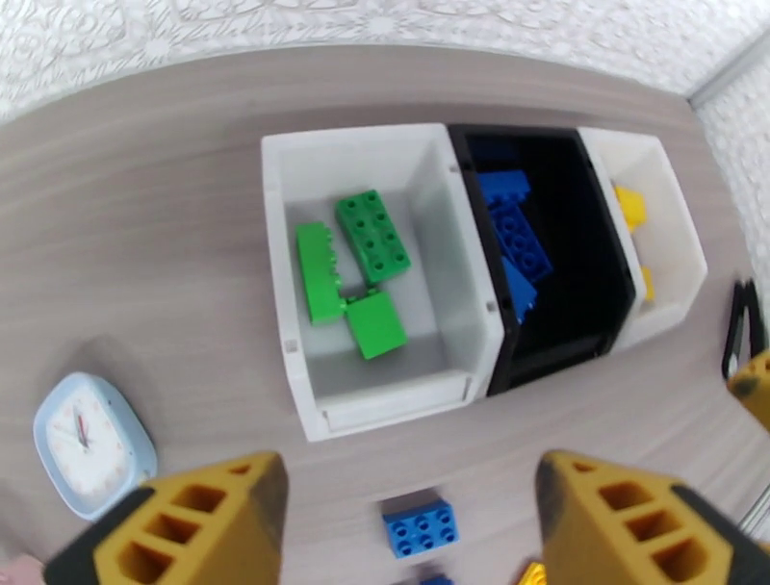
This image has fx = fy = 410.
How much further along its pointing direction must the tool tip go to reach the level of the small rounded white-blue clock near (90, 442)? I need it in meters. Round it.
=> 0.06
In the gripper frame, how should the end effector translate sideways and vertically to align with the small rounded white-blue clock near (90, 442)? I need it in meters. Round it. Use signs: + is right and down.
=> (-0.21, 0.10)
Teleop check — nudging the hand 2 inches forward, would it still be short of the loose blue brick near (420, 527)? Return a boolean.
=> true
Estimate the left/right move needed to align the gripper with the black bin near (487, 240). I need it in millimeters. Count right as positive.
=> 49
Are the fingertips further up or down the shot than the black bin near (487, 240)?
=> down
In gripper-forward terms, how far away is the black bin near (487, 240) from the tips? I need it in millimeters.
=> 164
